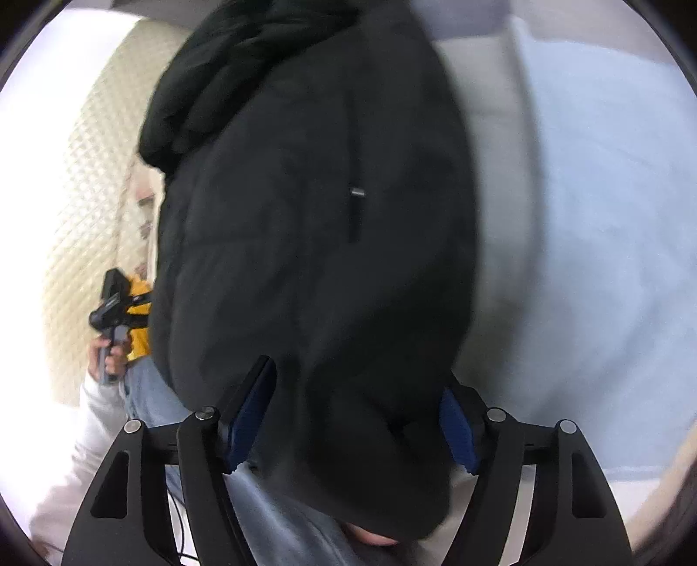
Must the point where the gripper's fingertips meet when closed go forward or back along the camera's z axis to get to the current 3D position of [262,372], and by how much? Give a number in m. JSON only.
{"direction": "back", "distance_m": 0.020}

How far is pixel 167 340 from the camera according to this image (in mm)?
244

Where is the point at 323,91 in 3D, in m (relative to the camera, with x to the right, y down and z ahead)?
(-0.016, -0.145, 0.156)

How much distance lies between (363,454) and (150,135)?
459mm

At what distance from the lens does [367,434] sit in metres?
0.105

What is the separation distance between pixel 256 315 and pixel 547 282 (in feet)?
0.518

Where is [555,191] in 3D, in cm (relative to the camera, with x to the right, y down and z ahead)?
(9.5, -4.5, 8.8)

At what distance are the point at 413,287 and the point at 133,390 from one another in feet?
1.613

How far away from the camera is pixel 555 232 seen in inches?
3.55

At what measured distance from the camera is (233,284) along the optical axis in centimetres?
17.2

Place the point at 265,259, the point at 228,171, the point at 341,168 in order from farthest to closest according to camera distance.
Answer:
the point at 228,171 > the point at 265,259 > the point at 341,168

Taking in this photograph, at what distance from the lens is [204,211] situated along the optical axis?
0.214m

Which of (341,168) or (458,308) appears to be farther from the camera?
(341,168)

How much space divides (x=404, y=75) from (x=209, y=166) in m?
0.201

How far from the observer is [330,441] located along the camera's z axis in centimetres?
10.8

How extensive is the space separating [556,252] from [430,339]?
7.1cm

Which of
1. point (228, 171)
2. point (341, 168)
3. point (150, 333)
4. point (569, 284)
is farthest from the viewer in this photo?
point (150, 333)

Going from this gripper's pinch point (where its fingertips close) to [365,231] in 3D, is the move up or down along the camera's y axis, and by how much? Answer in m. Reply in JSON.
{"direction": "up", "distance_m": 0.064}

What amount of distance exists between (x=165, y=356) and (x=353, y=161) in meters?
0.273

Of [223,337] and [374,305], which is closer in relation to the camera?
[374,305]

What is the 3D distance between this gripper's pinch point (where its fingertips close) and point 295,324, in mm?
35

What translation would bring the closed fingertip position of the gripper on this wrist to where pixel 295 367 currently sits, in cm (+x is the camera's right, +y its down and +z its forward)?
(-2.8, 0.4, 0.5)

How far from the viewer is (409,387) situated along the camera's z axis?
10.9cm

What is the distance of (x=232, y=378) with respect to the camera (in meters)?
0.158

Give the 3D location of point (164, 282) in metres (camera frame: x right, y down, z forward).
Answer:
(-0.208, -0.008, 0.256)

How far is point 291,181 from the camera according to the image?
0.519 ft

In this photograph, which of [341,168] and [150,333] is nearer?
[341,168]
